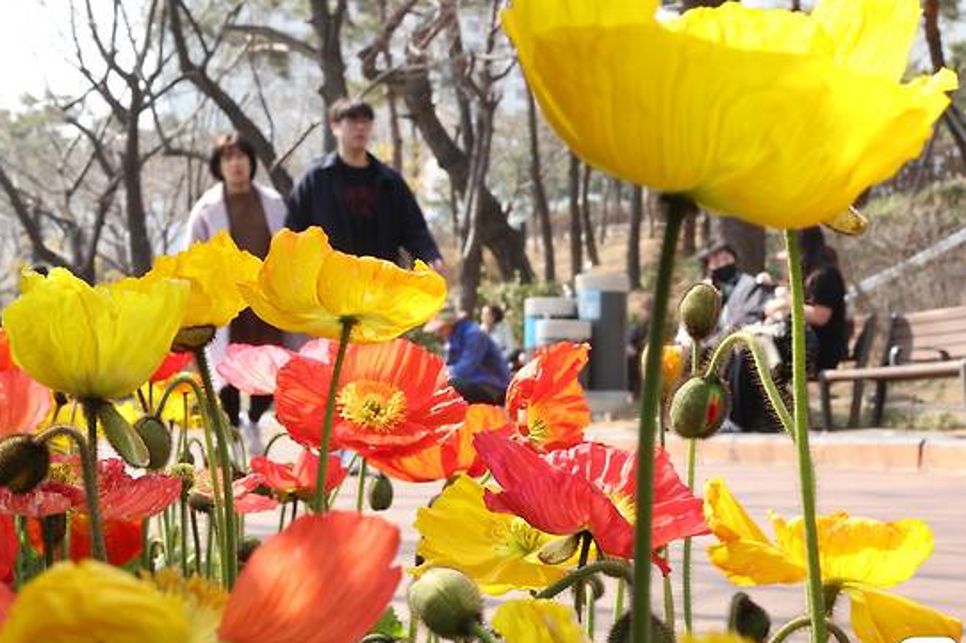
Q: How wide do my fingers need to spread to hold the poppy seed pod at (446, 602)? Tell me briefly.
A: Just about 0.7 inches.
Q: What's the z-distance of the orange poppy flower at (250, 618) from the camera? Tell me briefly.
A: Somewhere near 18.5 inches.
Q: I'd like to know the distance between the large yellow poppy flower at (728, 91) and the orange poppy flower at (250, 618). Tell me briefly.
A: ~5.9 inches
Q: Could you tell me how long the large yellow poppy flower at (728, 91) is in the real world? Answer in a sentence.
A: My estimate is 3.4 inches.
